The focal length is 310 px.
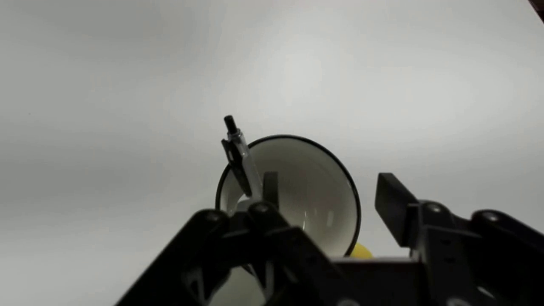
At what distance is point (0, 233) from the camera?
22.4 centimetres

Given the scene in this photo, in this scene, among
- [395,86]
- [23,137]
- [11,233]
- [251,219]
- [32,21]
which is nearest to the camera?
[251,219]

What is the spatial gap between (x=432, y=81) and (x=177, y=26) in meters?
0.30

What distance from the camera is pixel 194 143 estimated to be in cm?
28.1

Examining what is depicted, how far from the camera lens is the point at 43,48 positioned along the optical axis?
0.27 m

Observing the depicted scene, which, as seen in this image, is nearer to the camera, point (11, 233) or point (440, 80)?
point (11, 233)

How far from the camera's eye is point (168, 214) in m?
0.26

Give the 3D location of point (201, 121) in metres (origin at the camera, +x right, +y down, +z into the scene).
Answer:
(-0.067, -0.031, 0.290)

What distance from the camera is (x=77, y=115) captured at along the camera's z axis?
10.38 inches

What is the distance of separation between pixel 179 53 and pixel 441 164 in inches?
11.87

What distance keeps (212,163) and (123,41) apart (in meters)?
0.14

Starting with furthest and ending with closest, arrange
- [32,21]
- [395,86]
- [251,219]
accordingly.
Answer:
[395,86] → [32,21] → [251,219]

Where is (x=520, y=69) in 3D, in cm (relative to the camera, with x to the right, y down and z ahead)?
(34.1, -11.8, 43.1)

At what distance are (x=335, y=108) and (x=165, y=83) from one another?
0.17 meters

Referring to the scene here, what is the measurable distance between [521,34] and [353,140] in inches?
13.69

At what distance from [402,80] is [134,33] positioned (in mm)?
295

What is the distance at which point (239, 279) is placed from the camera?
253 millimetres

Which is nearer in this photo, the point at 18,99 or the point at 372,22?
the point at 18,99

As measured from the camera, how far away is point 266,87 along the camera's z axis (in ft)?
1.05

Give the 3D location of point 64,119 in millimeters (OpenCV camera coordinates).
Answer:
(-174, -29, 260)

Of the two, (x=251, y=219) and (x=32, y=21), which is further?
(x=32, y=21)

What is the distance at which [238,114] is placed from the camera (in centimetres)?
30.1

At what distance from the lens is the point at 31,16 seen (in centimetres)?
28.0
